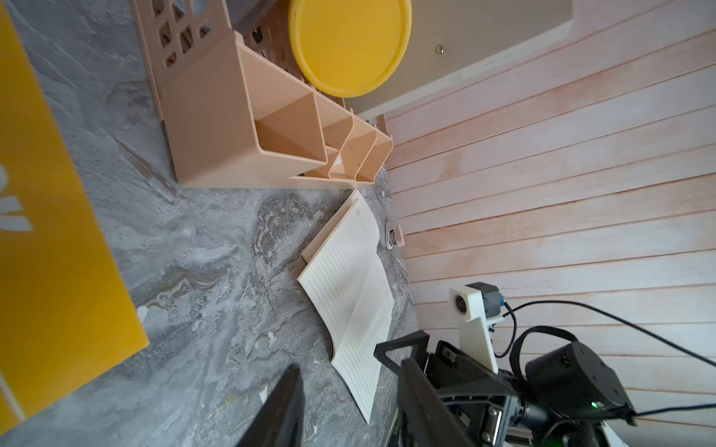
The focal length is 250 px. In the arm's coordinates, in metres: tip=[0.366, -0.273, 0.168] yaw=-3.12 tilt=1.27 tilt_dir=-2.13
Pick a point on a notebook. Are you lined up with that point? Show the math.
Notebook: at (344, 280)
Going straight down, the gripper lands at: (149, 366)
Gap right in the image ≈ 0.228 m
Gap up in the image ≈ 0.105 m
Image right, in the arm's axes = (cos(yaw), sin(yaw)) = (cos(-3.12), sin(-3.12)) = (-1.000, -0.022)
Image up, in the arm's axes = (-sin(yaw), cos(yaw)) = (0.022, -1.000)
Move = gap right · image right + gap up · image up = 0.228 · (-1.000, -0.022) + 0.105 · (0.022, -1.000) = (-0.226, -0.110) m
Goal = tip + move = (0.366, -0.273) + (-0.226, -0.110) = (0.140, -0.383) m
Distance to move = √((-0.226)² + (-0.110)²) = 0.251 m
Lined up (within 0.02 m)? 0.251 ≥ 0.02, so no
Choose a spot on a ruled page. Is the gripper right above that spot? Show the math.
Ruled page: at (354, 362)
Going straight down, the gripper lands at: (149, 366)
Gap right in the image ≈ 0.279 m
Gap up in the image ≈ 0.000 m
Image right, in the arm's axes = (cos(yaw), sin(yaw)) = (cos(-3.12), sin(-3.12)) = (-1.000, -0.022)
Image up, in the arm's axes = (-sin(yaw), cos(yaw)) = (0.022, -1.000)
Move = gap right · image right + gap up · image up = 0.279 · (-1.000, -0.022) + 0.000 · (0.022, -1.000) = (-0.279, -0.006) m
Goal = tip + move = (0.366, -0.273) + (-0.279, -0.006) = (0.087, -0.279) m
Distance to move = √((-0.279)² + (-0.006)²) = 0.279 m
Lined up (within 0.02 m)? 0.279 ≥ 0.02, so no
